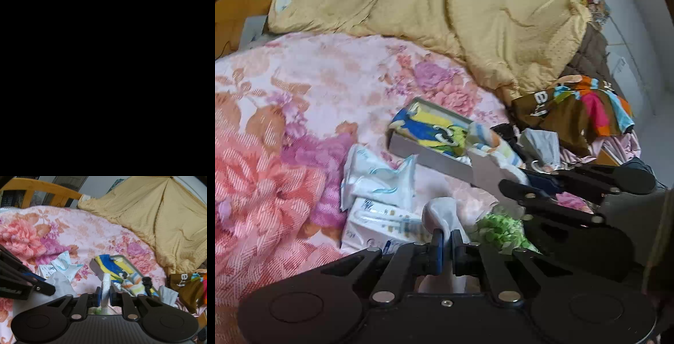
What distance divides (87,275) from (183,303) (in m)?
0.55

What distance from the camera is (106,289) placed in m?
0.12

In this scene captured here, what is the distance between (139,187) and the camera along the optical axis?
2.515ft

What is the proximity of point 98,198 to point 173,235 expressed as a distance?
1034 millimetres

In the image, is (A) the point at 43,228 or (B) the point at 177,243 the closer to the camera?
(A) the point at 43,228

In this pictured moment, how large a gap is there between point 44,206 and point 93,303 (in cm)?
36.5

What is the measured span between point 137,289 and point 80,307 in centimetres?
23.5

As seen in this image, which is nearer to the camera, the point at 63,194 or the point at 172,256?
the point at 63,194

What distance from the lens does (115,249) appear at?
0.54 metres

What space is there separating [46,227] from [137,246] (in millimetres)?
555

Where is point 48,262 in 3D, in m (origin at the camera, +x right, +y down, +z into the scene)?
(-0.157, -0.010, 0.235)

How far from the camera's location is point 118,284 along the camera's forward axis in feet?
1.02

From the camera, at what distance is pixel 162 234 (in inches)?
27.08

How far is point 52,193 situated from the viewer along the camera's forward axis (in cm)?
35.2

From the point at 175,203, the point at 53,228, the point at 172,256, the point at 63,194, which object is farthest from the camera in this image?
the point at 175,203

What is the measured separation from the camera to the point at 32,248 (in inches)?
7.29

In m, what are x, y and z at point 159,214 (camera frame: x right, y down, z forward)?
(0.519, -0.481, 0.701)

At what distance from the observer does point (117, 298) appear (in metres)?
0.10

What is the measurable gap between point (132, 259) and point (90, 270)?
1.062 feet

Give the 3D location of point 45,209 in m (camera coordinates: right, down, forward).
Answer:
(-0.208, -0.198, 0.247)

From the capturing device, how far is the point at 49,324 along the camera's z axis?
42mm

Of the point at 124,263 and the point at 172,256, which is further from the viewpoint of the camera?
the point at 172,256

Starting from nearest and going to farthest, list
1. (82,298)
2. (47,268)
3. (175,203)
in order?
(82,298) → (47,268) → (175,203)
